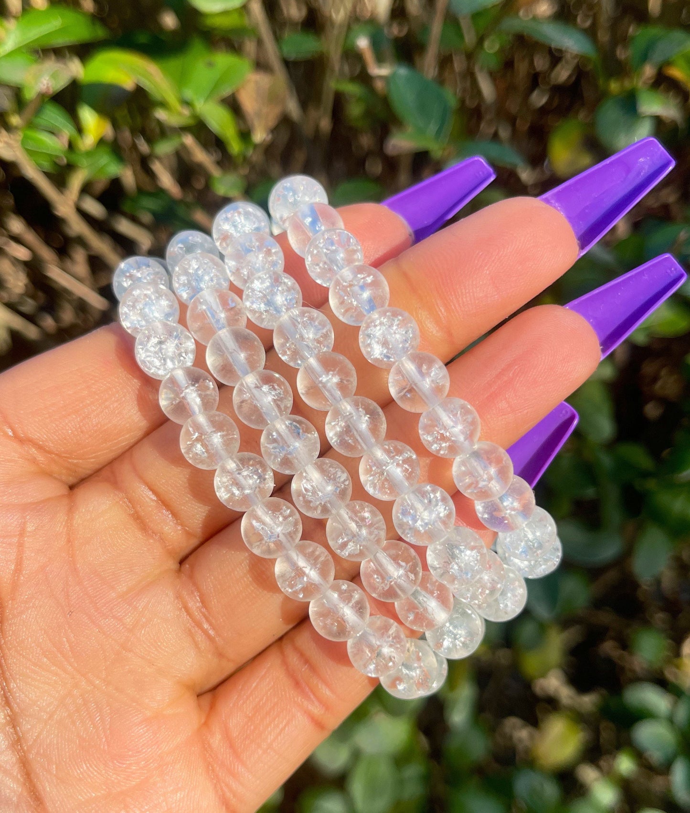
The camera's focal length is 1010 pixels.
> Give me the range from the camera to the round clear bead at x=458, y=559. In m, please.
0.133 metres
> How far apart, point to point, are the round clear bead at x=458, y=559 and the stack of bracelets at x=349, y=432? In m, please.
0.022 metres
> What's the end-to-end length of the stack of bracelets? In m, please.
0.067 metres
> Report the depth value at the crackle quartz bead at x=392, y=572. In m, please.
0.134 metres
